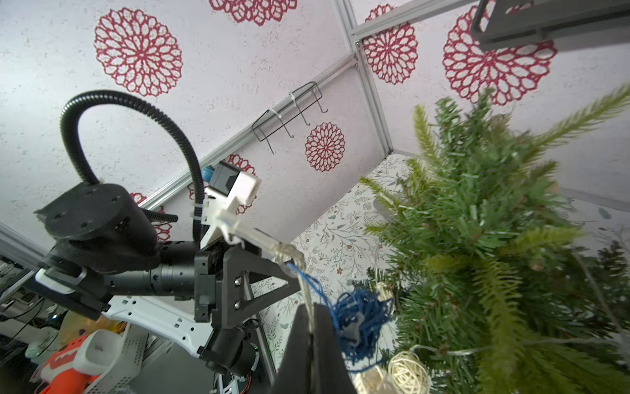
Q1. From the camera, how far is the spot at pixel column 311, row 221, in m?
A1. Roughly 0.899 meters

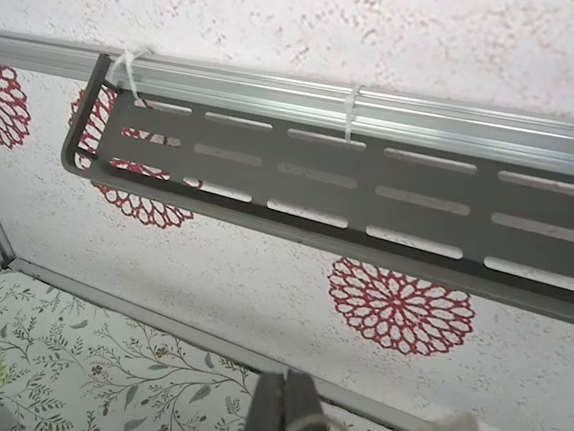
Q2. From the camera, how far is the spot at pixel column 305, row 387, in m?
A2. Roughly 0.092 meters

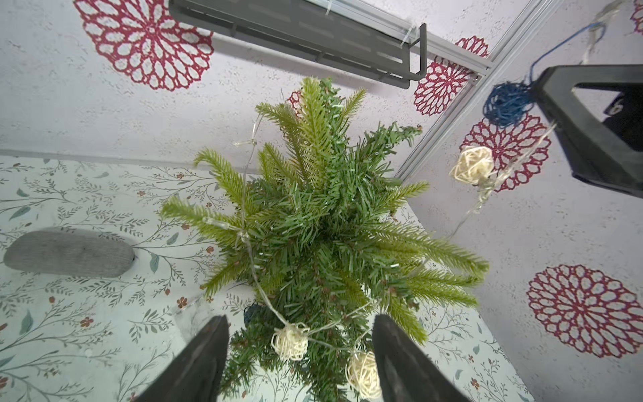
Q3. From the camera, how far is the spot at pixel column 393, row 55, in m?
A3. Roughly 0.467 meters

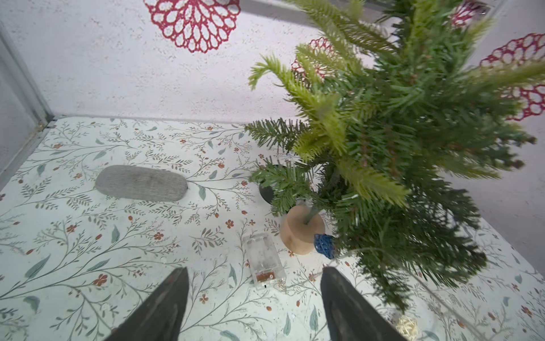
Q4. From the camera, how far is the spot at pixel column 33, row 64, in m?
A4. Roughly 0.442 meters

